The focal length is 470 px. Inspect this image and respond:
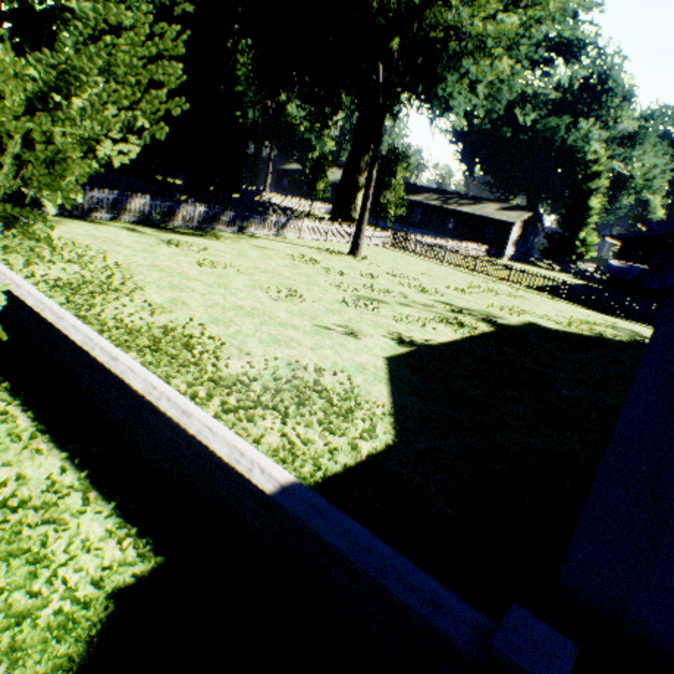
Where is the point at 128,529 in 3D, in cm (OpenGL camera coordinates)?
(-190, -175, -459)

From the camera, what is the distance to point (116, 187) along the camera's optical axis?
95.5ft

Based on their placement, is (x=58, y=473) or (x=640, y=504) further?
(x=58, y=473)

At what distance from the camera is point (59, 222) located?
57.5ft

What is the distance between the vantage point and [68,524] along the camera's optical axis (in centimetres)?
449

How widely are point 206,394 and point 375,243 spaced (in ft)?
95.8

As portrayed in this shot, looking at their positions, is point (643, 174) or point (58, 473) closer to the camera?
point (58, 473)

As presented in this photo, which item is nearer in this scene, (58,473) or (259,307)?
(58,473)

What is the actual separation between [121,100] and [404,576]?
4404 millimetres

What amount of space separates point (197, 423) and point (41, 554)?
5.16ft

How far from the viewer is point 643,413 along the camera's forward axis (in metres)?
4.11

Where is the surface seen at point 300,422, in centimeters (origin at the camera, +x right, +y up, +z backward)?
(-51, -121, -703)

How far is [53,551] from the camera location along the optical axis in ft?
13.7

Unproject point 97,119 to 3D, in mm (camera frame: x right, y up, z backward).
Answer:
(-2229, 2051, -4394)

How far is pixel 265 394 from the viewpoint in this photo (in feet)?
25.2

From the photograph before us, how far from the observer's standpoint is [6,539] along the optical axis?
423 centimetres

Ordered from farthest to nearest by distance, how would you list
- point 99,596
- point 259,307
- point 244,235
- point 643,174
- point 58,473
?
point 643,174, point 244,235, point 259,307, point 58,473, point 99,596

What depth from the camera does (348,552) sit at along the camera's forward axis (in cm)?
373

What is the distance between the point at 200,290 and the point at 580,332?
1553cm

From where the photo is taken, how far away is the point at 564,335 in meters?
18.0

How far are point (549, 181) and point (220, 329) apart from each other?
210 feet

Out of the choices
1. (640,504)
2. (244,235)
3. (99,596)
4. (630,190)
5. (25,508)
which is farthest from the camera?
(630,190)

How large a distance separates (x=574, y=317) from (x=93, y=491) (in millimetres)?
23268
